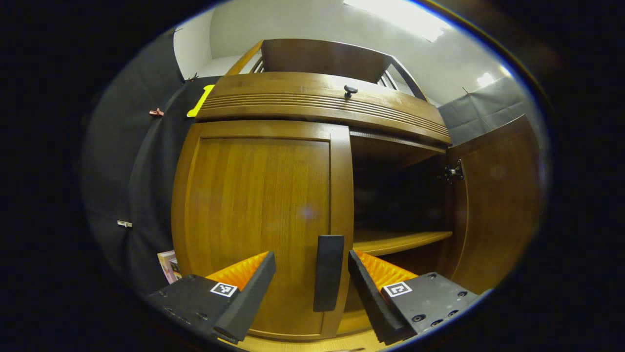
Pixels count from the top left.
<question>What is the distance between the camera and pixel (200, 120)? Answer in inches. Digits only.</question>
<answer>8.1</answer>
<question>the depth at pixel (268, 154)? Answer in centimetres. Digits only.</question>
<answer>20.1</answer>
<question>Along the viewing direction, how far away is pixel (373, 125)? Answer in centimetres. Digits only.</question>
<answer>22.9</answer>
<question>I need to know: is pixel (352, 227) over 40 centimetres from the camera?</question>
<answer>No</answer>
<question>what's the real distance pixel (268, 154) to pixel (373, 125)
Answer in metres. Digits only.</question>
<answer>0.174</answer>
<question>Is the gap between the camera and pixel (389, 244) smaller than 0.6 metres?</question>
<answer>Yes</answer>
